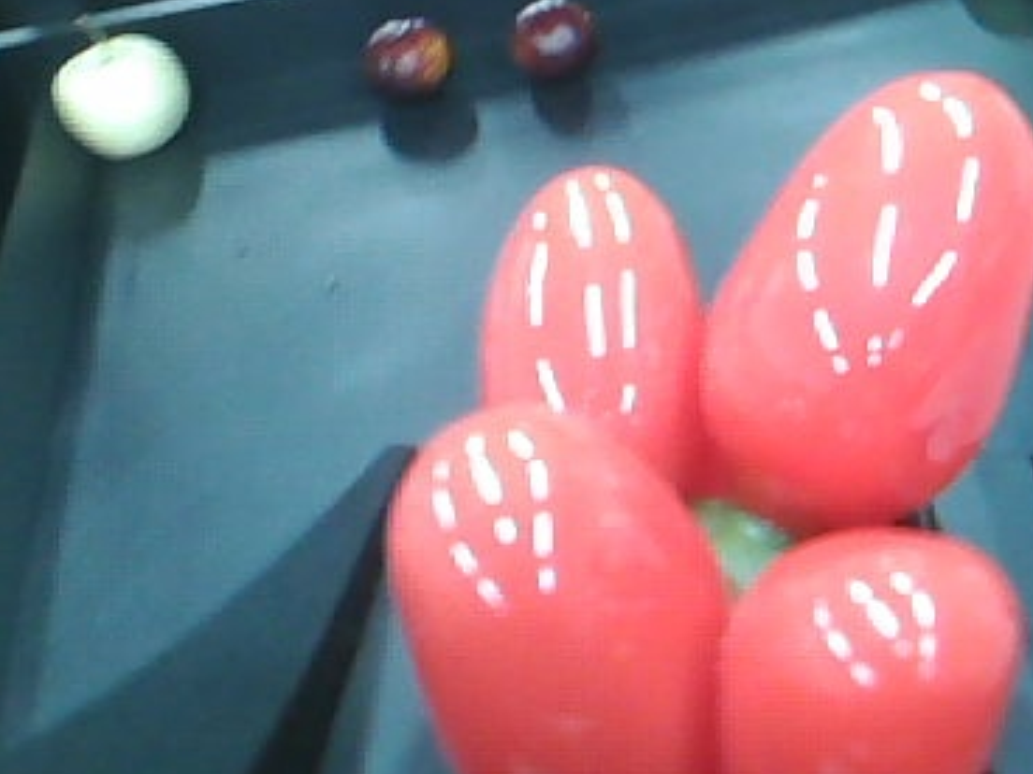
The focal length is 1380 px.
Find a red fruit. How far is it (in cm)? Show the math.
Position in the image: (868, 315)
Endpoints: (756, 230), (1011, 376)
Span in the image = √((1011 − 756)² + (376 − 230)²) = 294 px
Actual span ≈ 2.6 cm
Depth = focal length × actual span ÷ span in the image = 1380 × 2.6 ÷ 294 = 12.2 cm
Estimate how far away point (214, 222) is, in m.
0.91
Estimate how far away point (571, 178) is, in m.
0.15
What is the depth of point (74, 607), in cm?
63.4
